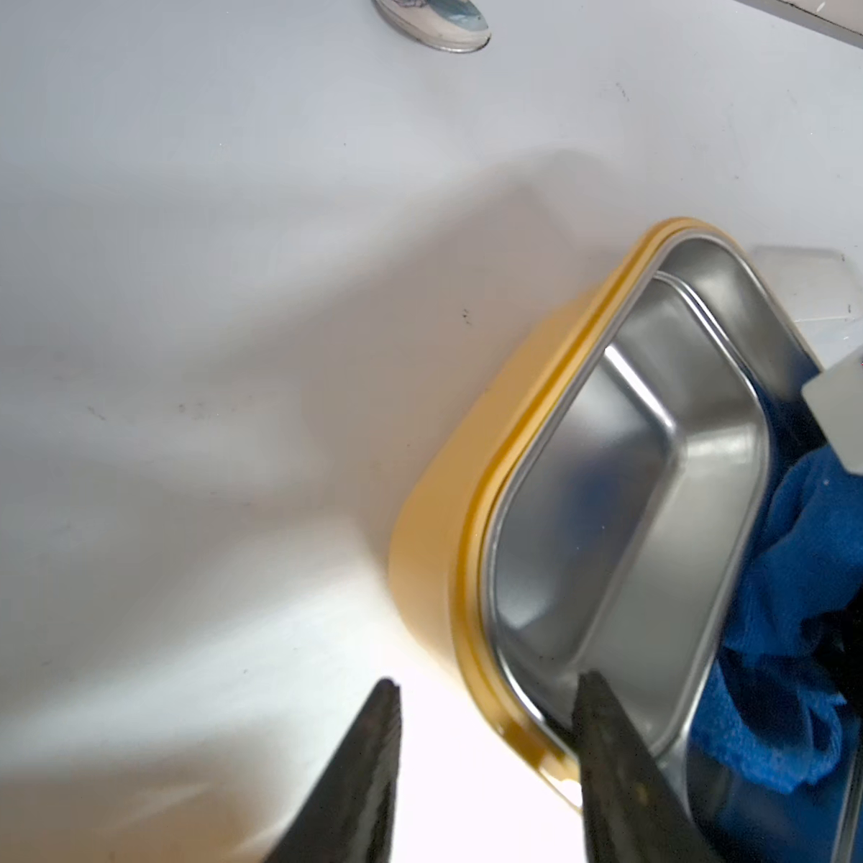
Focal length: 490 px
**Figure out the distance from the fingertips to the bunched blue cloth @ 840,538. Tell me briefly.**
That's about 11.0 centimeters.

